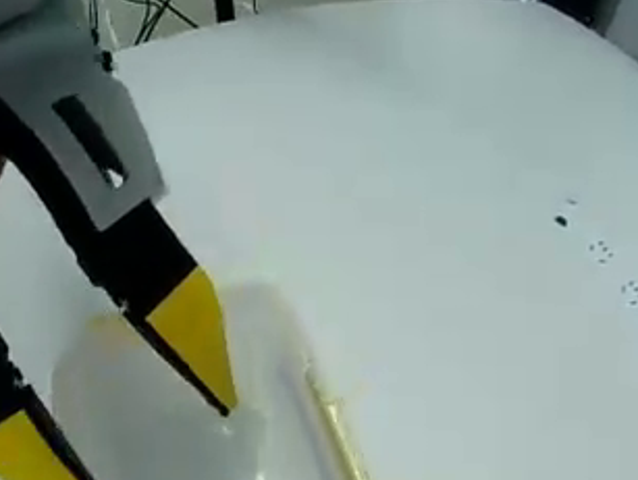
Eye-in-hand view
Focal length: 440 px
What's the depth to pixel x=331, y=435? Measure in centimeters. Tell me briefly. Approximately 21.5 cm.
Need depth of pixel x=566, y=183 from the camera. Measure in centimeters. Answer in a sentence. It's 36.2 cm away.
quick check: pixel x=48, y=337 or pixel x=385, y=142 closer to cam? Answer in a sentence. Pixel x=48, y=337 is the nearer one.
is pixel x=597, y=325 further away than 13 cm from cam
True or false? true
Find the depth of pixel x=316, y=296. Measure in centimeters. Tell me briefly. Close to 27.2 cm.
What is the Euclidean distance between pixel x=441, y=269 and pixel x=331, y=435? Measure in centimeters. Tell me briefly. Roughly 13.6 cm in a straight line.
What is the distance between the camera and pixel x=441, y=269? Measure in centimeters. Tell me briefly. Close to 29.0 cm.
